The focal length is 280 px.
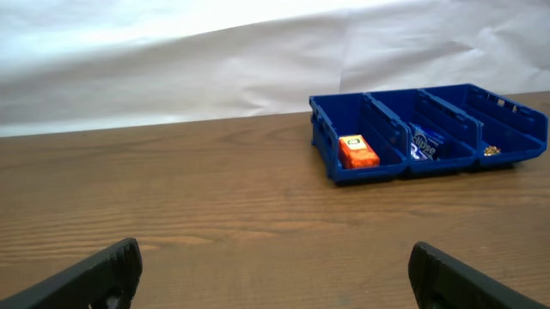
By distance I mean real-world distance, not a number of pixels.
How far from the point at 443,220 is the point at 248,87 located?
0.419 metres

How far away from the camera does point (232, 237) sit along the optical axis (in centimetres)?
32.6

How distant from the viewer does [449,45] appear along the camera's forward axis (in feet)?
1.892

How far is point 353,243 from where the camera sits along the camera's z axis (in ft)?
1.014

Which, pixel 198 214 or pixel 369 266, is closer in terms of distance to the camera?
pixel 369 266

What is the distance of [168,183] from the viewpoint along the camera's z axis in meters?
0.425

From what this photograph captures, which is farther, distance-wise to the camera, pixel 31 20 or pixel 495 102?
pixel 31 20

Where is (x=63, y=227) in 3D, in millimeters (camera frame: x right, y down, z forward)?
(-264, 93, 353)

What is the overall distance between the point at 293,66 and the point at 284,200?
310 mm

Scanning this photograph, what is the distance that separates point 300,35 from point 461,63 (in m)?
0.368

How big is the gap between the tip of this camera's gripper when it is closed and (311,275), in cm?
20.5

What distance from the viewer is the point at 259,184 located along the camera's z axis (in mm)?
409

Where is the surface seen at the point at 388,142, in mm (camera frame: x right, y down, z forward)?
(172, -18, 401)

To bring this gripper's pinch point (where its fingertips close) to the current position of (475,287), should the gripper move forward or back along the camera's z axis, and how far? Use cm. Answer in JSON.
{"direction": "back", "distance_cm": 3.2}

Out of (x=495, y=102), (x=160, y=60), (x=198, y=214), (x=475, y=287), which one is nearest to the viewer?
(x=475, y=287)

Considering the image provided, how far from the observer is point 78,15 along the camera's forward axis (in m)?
0.495

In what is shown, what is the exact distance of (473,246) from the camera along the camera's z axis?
0.971ft

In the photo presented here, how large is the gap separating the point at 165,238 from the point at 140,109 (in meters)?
0.358

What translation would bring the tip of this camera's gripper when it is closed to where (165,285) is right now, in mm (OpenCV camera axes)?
(-104, 94, 180)

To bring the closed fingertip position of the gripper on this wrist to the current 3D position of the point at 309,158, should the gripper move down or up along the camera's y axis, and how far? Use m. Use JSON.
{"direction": "up", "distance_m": 0.031}

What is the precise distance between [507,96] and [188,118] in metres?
0.734

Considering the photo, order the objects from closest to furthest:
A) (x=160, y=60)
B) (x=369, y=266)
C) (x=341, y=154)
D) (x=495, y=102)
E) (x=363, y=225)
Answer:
1. (x=369, y=266)
2. (x=363, y=225)
3. (x=341, y=154)
4. (x=495, y=102)
5. (x=160, y=60)

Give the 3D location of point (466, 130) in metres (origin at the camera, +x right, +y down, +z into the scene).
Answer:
(0.274, -0.035, 0.384)

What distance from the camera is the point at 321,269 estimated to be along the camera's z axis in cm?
28.3

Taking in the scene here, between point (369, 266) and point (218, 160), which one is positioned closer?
point (369, 266)

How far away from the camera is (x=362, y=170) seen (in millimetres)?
372

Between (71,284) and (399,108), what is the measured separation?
530 mm
